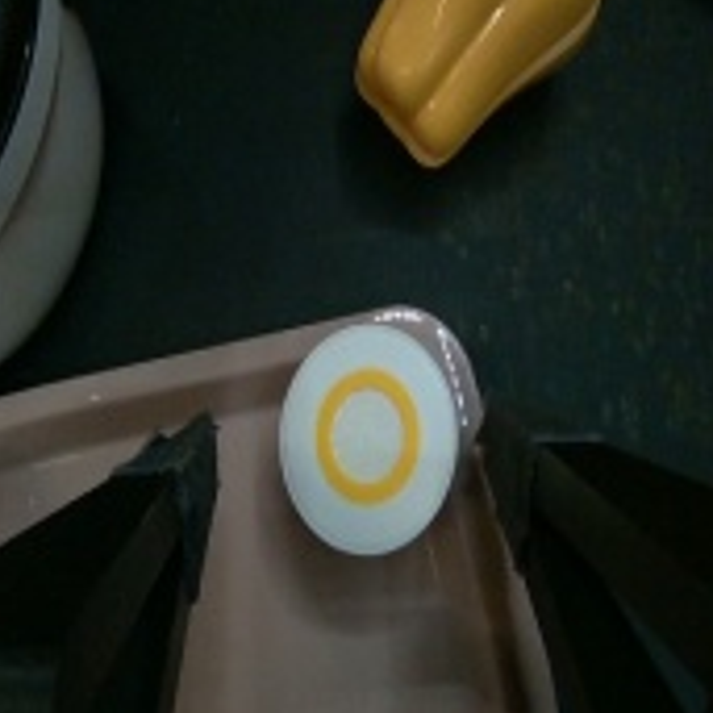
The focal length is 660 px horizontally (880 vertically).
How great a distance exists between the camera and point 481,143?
0.186 metres

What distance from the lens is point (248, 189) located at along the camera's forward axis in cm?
18.2

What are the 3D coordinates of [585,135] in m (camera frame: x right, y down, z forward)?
(0.064, -0.047, 0.187)

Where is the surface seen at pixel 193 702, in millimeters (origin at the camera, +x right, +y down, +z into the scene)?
(-39, 62, 154)

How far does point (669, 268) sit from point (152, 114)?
14.7 cm

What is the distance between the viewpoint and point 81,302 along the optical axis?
0.571ft

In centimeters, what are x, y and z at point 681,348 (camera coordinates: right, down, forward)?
(8.5, -0.2, 17.5)

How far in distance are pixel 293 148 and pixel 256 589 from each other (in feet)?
0.298

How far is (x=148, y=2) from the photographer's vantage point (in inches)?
7.63

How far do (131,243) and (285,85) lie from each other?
0.056 meters

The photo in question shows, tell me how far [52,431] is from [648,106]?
0.578ft

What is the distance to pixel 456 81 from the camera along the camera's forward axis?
15.9cm

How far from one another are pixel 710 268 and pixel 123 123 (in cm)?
16.6

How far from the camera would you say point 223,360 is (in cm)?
16.5

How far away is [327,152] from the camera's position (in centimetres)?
18.5

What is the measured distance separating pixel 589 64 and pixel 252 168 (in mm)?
100

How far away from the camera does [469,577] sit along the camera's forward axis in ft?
0.529

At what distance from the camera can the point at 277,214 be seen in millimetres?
180
